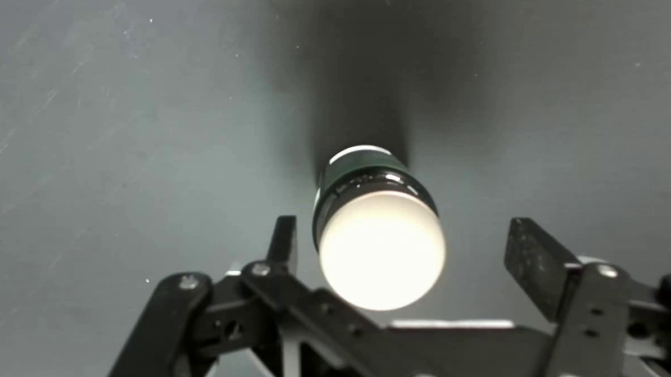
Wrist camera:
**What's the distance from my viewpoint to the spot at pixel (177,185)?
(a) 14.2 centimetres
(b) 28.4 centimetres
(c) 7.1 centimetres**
b

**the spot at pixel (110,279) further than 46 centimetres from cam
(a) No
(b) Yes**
a

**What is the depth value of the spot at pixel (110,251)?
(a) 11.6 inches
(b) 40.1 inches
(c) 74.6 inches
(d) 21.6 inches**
a

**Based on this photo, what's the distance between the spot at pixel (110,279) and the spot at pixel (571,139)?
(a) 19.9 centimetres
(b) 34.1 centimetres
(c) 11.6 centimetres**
b

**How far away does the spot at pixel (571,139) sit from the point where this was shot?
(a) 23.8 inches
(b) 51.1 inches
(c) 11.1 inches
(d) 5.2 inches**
c

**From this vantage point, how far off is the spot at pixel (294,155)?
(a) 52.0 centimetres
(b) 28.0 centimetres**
b

